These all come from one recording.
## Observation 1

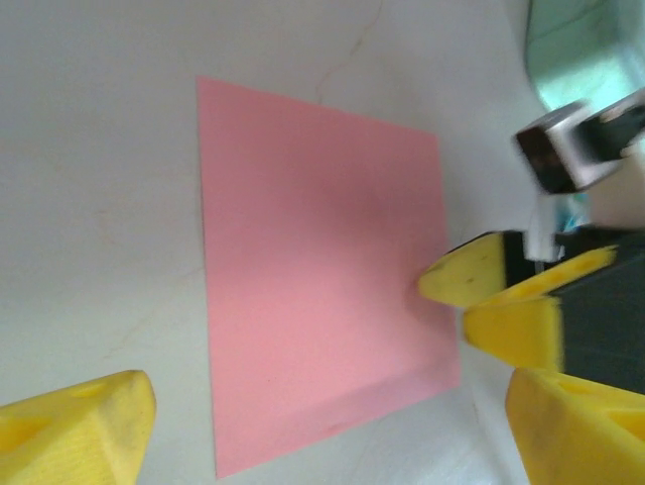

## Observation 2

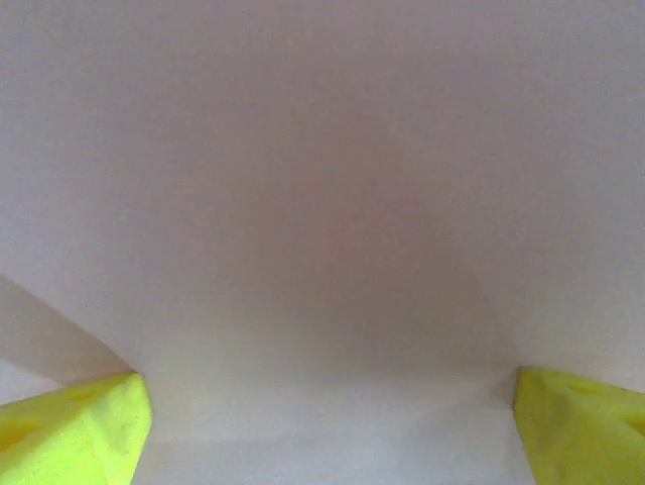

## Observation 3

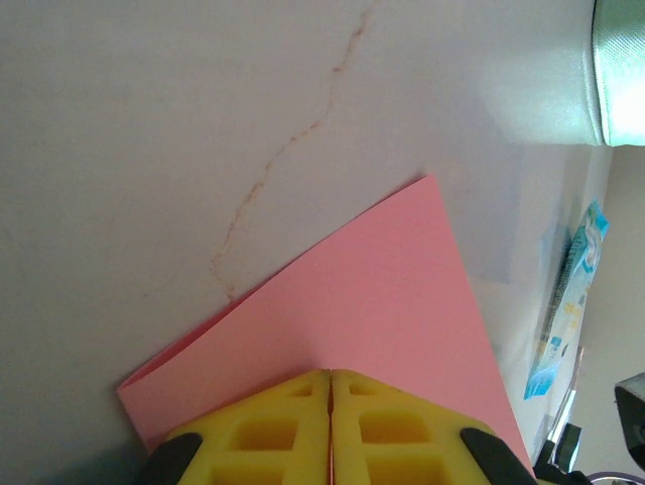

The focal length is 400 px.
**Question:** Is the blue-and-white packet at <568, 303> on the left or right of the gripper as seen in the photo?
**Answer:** Right

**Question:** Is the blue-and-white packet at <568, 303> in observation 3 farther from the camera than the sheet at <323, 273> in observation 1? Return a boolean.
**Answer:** True

